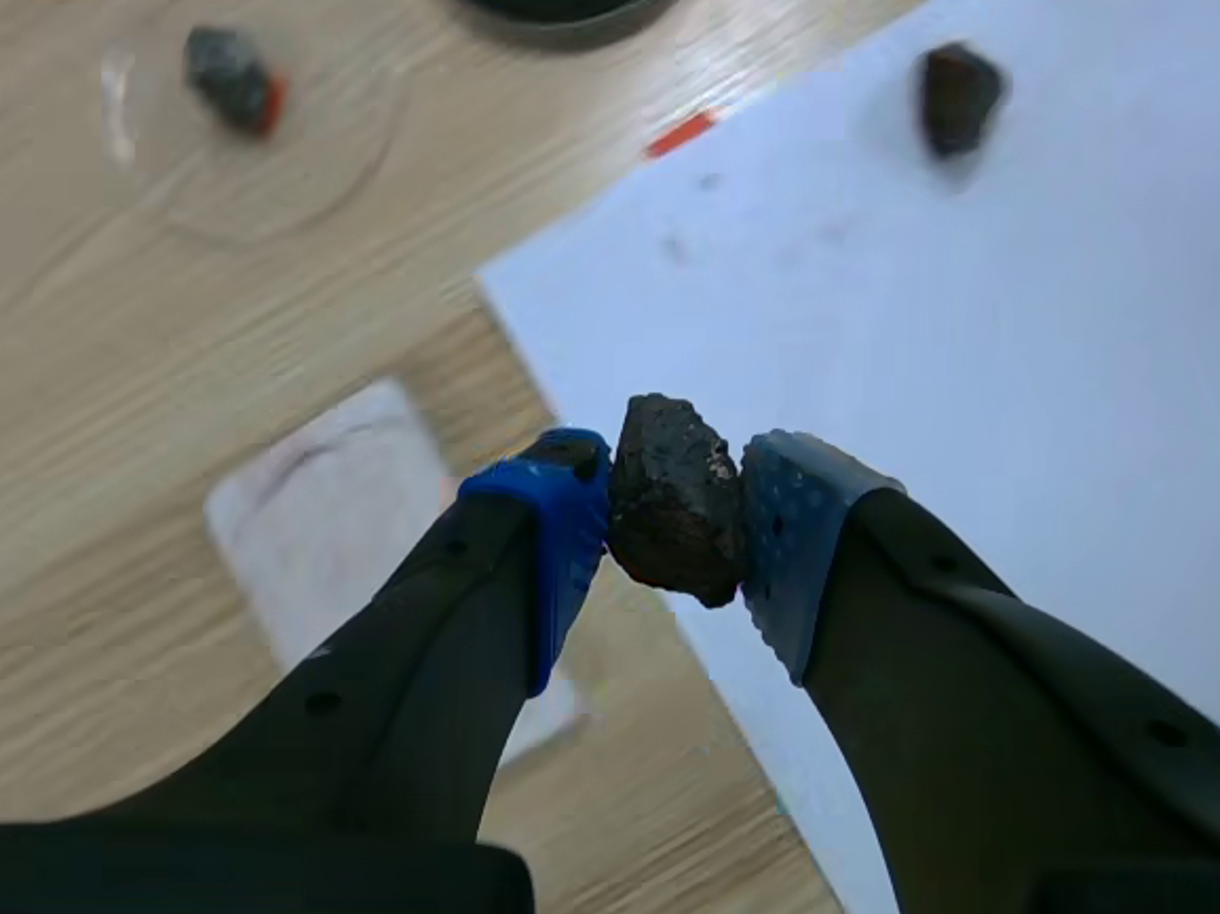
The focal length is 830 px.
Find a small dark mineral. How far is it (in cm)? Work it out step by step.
Location: (674, 537)
Edge pixels: (611, 501), (741, 501)
Apparent size = 741 - 611 = 130 px
True size ≈ 2.0 cm
Depth = focal length × true size / apparent size = 830 × 2.0 / 130 = 12.8 cm
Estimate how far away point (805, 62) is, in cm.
22.4
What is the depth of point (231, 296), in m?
0.229
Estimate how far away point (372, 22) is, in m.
0.235
